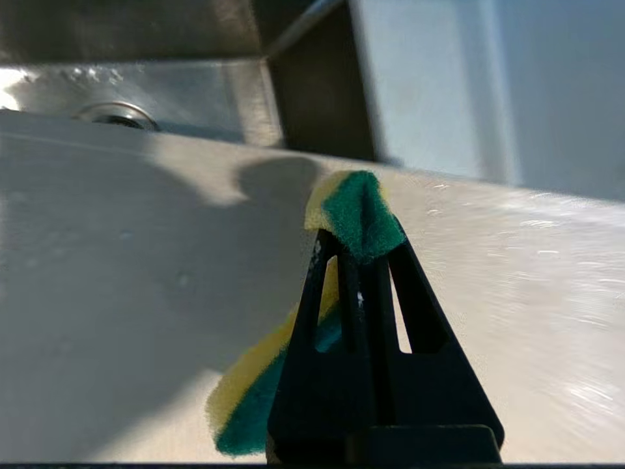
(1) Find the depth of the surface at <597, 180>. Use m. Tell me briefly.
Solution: Roughly 0.472m from the viewpoint.
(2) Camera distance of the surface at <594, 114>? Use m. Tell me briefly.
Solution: Looks like 0.461m.
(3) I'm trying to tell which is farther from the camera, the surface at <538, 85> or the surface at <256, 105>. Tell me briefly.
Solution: The more distant is the surface at <256, 105>.
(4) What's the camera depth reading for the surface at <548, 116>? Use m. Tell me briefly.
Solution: Looks like 0.503m.
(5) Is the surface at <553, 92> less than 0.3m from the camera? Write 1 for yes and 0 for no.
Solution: 0
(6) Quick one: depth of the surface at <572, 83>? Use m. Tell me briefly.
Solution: Maybe 0.473m.
